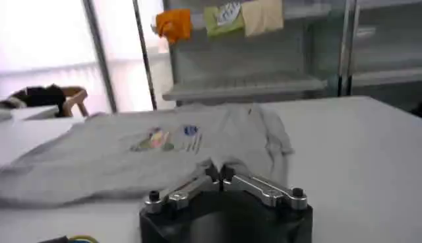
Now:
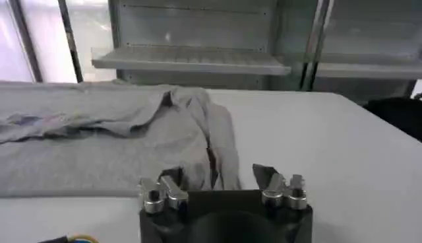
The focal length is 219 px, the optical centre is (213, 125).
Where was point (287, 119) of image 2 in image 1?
[321, 118]
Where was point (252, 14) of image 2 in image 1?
[286, 40]
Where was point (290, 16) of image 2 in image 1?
[321, 37]
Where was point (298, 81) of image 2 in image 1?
[335, 92]
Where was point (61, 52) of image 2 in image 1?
[131, 93]
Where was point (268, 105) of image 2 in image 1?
[306, 110]
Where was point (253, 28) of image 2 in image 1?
[289, 52]
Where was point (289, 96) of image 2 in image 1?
[324, 103]
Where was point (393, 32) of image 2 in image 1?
out of view
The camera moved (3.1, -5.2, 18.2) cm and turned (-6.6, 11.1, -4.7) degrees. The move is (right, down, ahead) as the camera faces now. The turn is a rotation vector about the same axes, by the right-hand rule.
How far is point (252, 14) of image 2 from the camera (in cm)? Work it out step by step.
Same point in image 1: (286, 40)
Lens distortion: small
Corrected for the turn = (286, 40) rotated by (6.6, -11.1, 4.7) degrees = (251, 19)
Shift in y = 19 - 14 = 5 px, too small to triangulate
Estimated depth: about 124.4 cm
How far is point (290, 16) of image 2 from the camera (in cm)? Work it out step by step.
Same point in image 1: (321, 37)
Lens distortion: small
Corrected for the turn = (321, 37) rotated by (6.6, -11.1, 4.7) degrees = (284, 22)
Shift in x = 284 - 290 = -6 px, too small to triangulate
Estimated depth: about 107.5 cm
